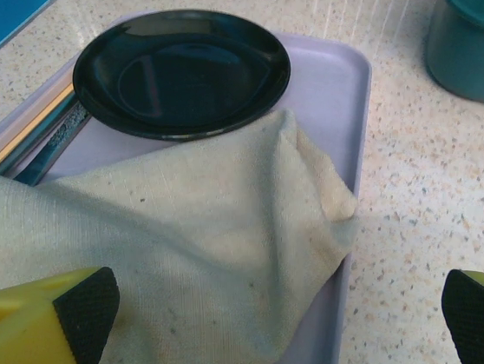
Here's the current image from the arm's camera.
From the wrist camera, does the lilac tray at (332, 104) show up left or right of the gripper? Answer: Right
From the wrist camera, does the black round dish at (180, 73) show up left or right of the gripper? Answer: Left
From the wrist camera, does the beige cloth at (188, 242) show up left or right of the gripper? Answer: Left
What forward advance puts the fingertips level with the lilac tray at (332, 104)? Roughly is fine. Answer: About 17 centimetres
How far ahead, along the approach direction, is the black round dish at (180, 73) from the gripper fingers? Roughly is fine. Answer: About 19 centimetres
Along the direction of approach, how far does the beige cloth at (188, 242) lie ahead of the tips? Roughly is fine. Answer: About 5 centimetres
